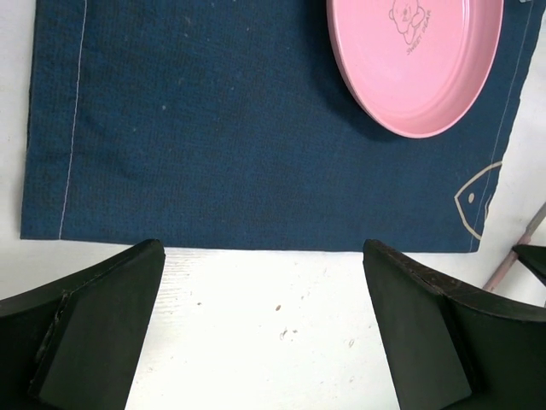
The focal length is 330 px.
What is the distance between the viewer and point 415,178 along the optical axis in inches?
12.91

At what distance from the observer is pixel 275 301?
10.91 inches

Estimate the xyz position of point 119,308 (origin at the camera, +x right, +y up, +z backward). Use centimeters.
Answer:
(-5.1, -3.2, -10.8)

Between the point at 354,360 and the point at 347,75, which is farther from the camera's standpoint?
the point at 354,360

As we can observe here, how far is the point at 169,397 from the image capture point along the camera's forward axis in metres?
0.247

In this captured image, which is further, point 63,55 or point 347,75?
point 347,75

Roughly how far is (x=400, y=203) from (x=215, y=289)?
19.5cm

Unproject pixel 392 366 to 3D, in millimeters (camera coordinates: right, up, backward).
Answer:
(41, -55, -116)

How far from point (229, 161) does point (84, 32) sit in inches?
4.17

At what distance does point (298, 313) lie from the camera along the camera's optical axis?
293 millimetres

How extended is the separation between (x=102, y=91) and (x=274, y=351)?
0.771 feet

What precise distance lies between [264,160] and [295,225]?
60 mm

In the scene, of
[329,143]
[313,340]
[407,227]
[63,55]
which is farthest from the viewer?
[407,227]

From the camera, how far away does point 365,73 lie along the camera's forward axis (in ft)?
0.864

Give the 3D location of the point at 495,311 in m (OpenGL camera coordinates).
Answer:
(0.045, -0.021, -0.068)

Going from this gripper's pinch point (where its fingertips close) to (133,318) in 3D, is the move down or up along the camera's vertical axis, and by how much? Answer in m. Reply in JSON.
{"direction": "down", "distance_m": 0.022}

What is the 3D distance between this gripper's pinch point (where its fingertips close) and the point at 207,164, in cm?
9.3

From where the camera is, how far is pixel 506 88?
0.377 m

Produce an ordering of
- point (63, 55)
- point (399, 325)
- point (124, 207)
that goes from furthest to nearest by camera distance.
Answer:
point (124, 207) > point (63, 55) > point (399, 325)

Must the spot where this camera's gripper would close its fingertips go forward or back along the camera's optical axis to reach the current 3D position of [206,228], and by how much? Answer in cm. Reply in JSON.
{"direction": "forward", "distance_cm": 8.0}

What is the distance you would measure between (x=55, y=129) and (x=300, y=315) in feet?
0.750

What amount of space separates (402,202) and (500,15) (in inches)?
7.48

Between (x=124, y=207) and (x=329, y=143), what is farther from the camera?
(x=329, y=143)

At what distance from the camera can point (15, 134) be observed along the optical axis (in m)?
0.171

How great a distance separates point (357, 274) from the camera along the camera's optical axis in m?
0.321

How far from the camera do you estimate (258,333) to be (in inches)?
10.86

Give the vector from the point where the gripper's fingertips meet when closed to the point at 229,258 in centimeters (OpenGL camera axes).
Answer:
(-2.8, -2.0, -9.8)
